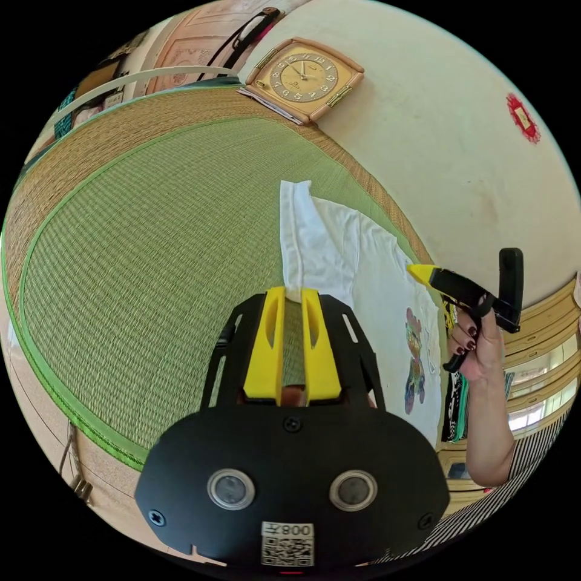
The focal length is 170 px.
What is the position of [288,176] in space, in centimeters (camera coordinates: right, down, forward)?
(-0.9, -27.6, 33.6)

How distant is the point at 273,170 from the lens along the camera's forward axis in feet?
1.041

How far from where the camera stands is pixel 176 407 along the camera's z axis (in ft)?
0.417

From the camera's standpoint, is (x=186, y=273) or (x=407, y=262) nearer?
(x=186, y=273)

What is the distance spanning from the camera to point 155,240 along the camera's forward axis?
162 mm

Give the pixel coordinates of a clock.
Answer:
[302,75]

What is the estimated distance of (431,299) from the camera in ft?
2.170

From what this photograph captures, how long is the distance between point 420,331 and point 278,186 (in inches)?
23.64

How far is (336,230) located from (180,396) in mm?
387

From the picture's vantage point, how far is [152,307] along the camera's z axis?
0.476 feet

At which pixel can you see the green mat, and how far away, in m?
(152,253), 0.158 m

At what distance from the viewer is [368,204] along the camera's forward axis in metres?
0.530

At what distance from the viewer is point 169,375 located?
0.135 m

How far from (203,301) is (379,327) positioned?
336mm

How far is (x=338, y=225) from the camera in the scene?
0.360 metres

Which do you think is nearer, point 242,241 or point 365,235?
point 242,241

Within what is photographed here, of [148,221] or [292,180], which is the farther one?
[292,180]

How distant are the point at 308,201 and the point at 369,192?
1.532ft

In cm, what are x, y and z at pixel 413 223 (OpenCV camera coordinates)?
(76.5, -45.9, 84.9)
